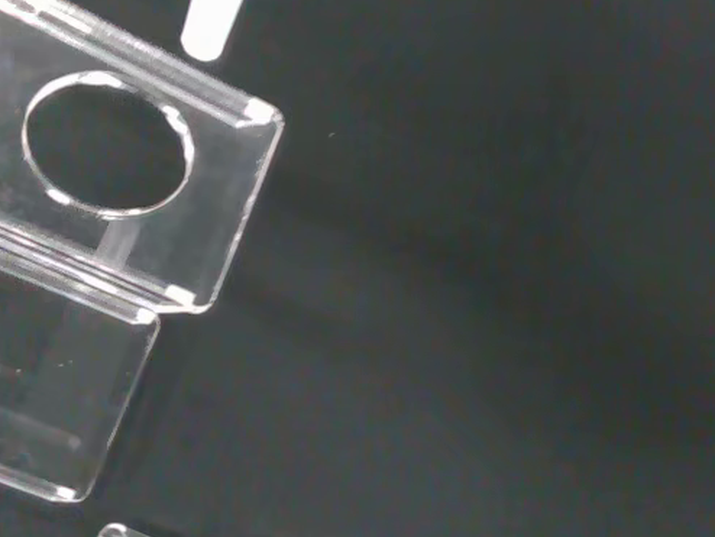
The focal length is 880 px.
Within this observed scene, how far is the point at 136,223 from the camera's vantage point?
0.238 m

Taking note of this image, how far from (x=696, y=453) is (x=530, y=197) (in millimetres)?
186

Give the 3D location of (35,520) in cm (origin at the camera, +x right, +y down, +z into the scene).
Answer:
(-13.4, 10.5, 36.8)

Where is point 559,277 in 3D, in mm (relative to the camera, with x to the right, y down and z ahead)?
(126, 5, 556)

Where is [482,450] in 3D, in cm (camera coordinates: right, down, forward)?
(6.7, 9.8, 47.5)

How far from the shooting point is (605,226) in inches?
23.35

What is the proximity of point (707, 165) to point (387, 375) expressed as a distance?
1.122ft

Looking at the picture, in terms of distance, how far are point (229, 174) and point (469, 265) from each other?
0.975 ft

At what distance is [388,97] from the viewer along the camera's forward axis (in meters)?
0.562

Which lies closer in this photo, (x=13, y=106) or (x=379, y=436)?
(x=13, y=106)

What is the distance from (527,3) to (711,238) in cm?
21.8

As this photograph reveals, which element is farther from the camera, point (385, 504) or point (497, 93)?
point (497, 93)

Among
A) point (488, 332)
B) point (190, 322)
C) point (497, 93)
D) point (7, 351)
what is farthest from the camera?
point (497, 93)

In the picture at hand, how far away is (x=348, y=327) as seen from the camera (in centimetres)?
47.4

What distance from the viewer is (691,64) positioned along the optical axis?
720 millimetres

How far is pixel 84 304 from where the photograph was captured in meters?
0.418

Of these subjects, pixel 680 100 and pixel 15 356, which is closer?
pixel 15 356

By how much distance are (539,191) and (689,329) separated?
132 mm

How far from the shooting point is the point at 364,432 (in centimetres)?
45.0

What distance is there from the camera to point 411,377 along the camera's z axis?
1.563 feet

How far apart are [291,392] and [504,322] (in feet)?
0.478

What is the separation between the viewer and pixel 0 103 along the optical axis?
233 millimetres

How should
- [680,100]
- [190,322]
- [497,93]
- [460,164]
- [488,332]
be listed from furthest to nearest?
[680,100]
[497,93]
[460,164]
[488,332]
[190,322]
